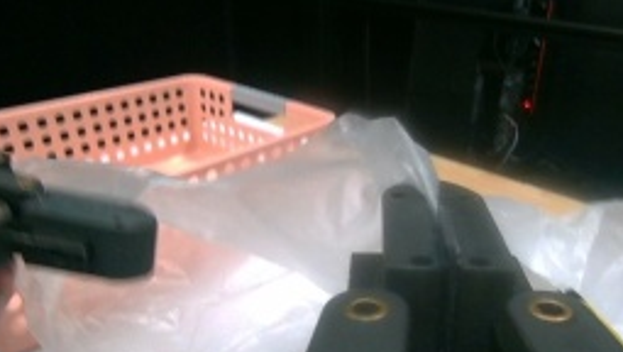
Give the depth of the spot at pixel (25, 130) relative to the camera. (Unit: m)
Looks like 0.492 m.
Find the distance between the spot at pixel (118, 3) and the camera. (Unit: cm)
Looks like 125.7 cm.
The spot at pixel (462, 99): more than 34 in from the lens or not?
yes
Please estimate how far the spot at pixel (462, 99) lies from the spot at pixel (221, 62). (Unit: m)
That's roughly 0.756 m.
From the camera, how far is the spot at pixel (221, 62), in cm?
I'd estimate 148.1 cm.
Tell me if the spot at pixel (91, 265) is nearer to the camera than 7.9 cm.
no
